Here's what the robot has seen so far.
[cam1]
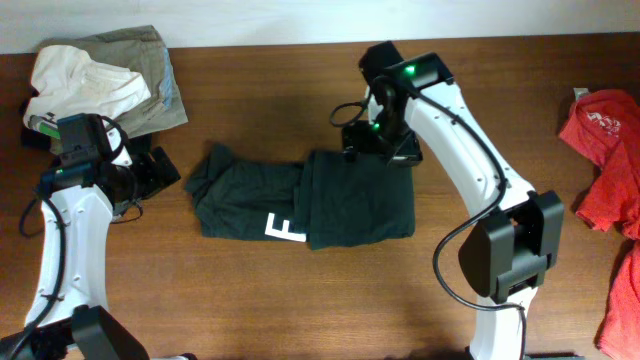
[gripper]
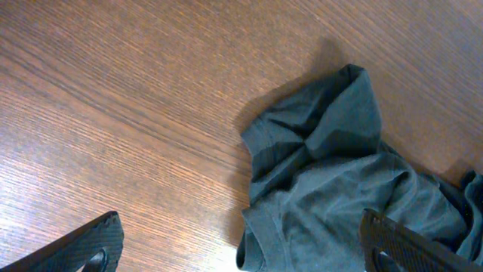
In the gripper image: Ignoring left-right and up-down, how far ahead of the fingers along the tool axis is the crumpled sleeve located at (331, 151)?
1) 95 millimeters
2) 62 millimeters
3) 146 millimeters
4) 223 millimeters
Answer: 3
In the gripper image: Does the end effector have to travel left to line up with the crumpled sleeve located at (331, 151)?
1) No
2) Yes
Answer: 1
